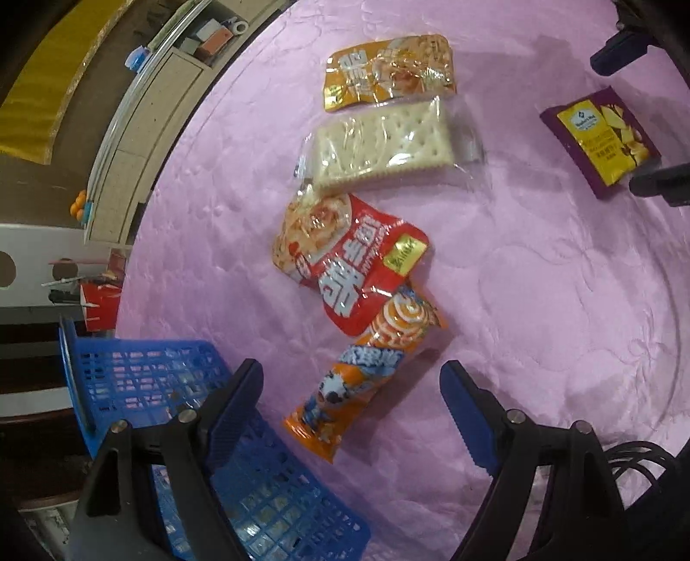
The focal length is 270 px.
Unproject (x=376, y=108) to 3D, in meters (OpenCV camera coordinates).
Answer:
(0.015, -0.100, 0.121)

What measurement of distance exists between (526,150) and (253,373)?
15.7 cm

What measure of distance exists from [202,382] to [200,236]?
0.368 ft

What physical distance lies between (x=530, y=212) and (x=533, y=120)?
51 mm

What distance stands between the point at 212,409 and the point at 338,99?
0.556 ft

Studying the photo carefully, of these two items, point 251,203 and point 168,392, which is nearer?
point 168,392

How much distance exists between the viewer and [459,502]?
9.9 cm

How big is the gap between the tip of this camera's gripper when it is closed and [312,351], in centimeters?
2.0

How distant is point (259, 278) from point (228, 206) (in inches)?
2.51

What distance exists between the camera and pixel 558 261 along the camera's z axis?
86 millimetres

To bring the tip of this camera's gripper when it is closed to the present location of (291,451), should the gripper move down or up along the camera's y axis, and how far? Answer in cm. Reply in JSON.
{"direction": "down", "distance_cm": 7.0}

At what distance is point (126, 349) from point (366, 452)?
15.6 cm

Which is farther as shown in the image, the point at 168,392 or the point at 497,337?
the point at 168,392

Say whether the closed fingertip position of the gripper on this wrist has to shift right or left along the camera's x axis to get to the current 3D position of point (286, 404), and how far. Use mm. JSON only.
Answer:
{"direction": "left", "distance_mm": 37}

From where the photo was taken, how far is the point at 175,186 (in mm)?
211

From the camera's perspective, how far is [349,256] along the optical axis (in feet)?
0.368

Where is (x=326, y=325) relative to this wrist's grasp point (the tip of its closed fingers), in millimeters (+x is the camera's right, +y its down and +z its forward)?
(-11, -16, 3)

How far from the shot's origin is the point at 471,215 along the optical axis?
10.3 centimetres

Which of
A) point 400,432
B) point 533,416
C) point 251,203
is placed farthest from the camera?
point 251,203

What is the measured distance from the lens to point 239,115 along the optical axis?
0.563ft

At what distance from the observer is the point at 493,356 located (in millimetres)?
99

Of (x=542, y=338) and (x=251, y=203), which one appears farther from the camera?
(x=251, y=203)

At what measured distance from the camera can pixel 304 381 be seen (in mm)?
140

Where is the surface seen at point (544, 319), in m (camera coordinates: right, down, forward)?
(0.082, 0.013, 0.089)

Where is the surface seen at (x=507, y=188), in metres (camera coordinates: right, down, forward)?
(0.070, -0.044, 0.095)

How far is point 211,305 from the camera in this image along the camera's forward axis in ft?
0.578

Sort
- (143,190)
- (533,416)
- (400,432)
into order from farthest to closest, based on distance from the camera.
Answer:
(143,190) > (400,432) > (533,416)
